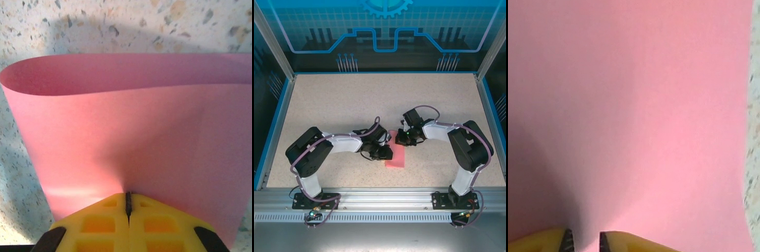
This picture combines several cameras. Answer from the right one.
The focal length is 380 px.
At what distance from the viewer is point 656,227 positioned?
0.383ft

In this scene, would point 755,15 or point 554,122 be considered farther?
point 755,15

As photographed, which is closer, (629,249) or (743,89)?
(629,249)

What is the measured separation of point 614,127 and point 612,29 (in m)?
0.023

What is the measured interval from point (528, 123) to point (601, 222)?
0.126 ft

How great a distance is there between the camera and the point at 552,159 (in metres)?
0.080

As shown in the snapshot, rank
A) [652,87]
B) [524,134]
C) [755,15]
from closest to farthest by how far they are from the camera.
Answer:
[524,134]
[652,87]
[755,15]

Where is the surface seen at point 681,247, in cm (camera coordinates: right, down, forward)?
(1.5, 4.0, 13.1)

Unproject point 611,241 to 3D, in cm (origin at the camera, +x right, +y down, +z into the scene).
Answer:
(-0.5, 2.4, 8.2)

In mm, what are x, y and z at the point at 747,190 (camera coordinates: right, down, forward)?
(41, 24, 150)

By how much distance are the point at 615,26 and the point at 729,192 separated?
8.3 centimetres

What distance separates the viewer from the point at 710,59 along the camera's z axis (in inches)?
4.12

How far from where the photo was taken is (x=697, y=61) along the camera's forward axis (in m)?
0.101

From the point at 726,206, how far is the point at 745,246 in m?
0.035

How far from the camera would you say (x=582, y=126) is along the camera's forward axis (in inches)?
3.25

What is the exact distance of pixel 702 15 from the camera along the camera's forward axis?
96 mm

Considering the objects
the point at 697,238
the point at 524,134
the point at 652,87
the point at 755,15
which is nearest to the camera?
the point at 524,134

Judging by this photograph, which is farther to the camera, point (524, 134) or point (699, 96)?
point (699, 96)

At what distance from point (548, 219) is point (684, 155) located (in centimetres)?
4.5

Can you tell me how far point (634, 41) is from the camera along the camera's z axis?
3.31 inches

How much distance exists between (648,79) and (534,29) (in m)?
0.033

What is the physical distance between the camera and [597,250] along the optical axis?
0.103 metres

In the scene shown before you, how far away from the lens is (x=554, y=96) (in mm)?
75
